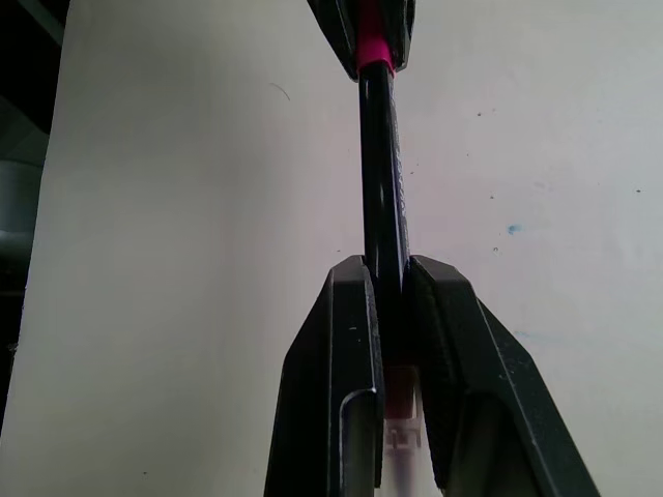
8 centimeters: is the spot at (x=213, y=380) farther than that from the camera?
Yes
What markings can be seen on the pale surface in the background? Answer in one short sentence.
It has small dark specks and a few faint blue smudges.
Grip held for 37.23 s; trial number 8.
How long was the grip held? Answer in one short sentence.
The grip was held for 37.23 s.
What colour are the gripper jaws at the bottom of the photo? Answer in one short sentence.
The gripper jaws are black.
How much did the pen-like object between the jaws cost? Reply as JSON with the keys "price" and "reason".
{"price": null, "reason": "The photo can't show what the object cost."}
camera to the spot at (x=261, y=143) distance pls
About 18.0 centimeters
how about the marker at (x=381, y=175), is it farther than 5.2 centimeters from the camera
Yes
